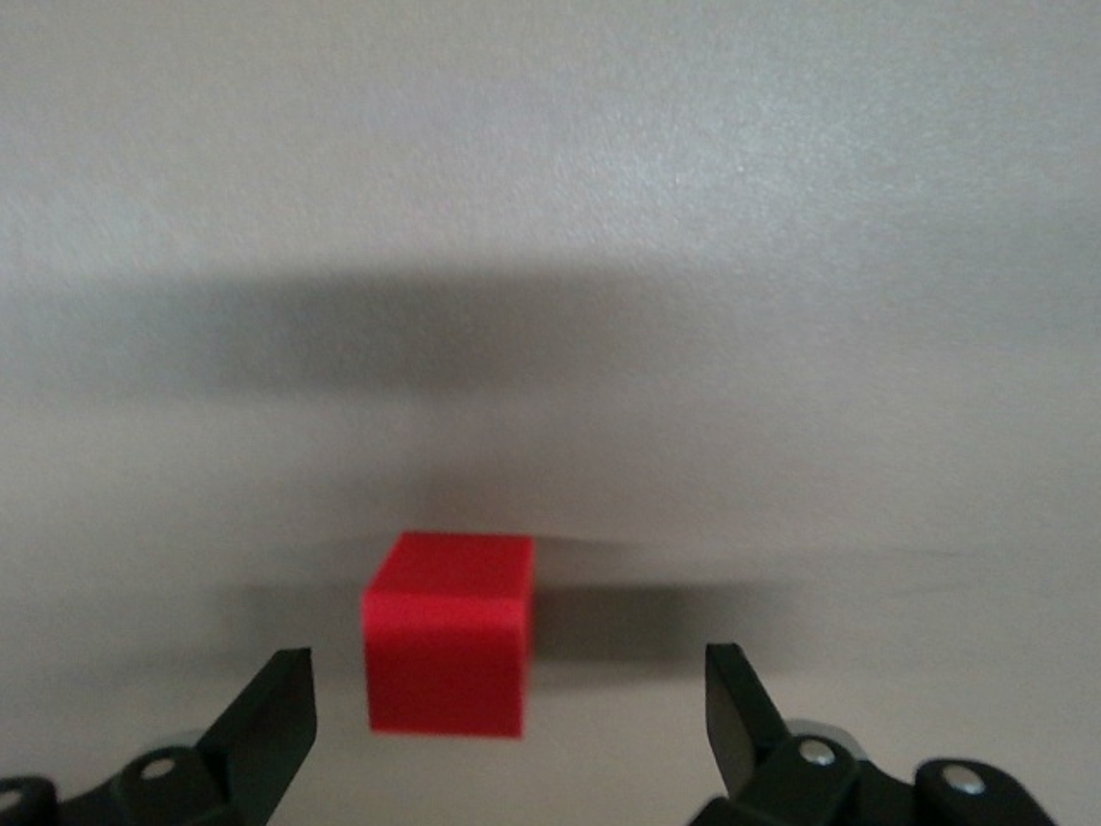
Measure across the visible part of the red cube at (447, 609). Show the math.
Physical size ~ 4.6 cm
Edge pixels: (443, 736), (450, 534)
Size in pixels = sqrt((450 - 443)**2 + (736 - 534)**2) = 202 px
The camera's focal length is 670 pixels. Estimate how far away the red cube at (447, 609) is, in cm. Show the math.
Distance from the camera = focal length * physical size / size in pixels = 670 * 4.6 / 202 = 15.3 cm
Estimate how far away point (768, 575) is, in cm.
17.0
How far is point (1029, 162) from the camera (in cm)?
14.5
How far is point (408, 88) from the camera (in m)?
0.145
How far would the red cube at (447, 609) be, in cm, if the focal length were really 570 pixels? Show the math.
Distance from the camera = focal length * physical size / size in pixels = 570 * 4.6 / 202 = 13.0 cm
